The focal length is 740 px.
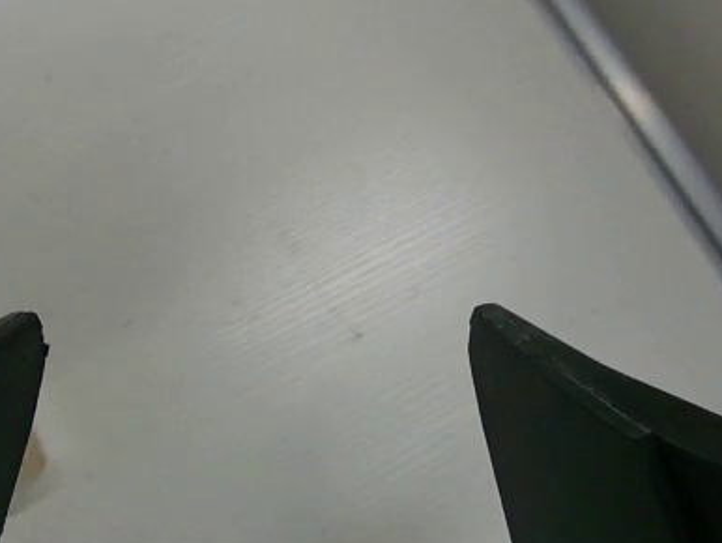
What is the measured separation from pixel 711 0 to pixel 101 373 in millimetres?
366

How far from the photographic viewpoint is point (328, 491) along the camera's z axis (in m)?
0.380

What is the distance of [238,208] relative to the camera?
40.1 cm

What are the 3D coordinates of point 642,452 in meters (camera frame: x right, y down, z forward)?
(0.030, 0.019, 0.083)

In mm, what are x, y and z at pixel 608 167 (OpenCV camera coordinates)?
(132, -56, 410)

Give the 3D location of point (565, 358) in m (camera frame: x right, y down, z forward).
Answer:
(0.030, 0.013, 0.114)

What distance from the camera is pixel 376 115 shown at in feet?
1.350

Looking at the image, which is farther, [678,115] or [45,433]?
[678,115]

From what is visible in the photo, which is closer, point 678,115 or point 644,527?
point 644,527

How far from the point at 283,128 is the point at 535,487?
0.321 meters

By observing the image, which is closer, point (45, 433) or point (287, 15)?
point (45, 433)

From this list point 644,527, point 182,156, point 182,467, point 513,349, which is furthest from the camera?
point 182,156

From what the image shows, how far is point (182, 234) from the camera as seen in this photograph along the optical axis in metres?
0.398

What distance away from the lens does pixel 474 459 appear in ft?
1.261

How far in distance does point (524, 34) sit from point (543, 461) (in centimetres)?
35.3

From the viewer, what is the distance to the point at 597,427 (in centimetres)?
9.4

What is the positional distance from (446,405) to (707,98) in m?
0.222

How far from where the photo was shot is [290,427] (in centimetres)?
38.4

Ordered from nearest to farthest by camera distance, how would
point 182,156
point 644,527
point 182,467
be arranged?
point 644,527
point 182,467
point 182,156

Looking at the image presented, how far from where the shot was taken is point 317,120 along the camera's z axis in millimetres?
410

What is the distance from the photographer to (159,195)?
15.81 inches

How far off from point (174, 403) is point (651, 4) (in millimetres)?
340

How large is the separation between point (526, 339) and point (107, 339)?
0.312 m
